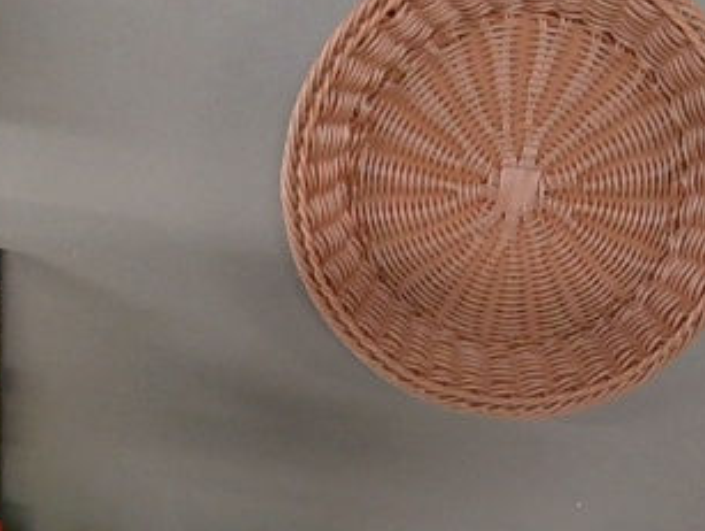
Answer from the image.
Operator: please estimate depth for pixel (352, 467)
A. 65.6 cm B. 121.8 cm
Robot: A
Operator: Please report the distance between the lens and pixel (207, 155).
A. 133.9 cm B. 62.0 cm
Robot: B
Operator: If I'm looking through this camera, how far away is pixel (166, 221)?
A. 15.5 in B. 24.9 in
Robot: B
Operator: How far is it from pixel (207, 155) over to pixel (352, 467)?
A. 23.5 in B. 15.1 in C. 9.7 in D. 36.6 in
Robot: C
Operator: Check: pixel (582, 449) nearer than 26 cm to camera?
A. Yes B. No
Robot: B
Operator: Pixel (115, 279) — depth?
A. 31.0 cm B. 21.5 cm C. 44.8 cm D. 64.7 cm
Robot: D
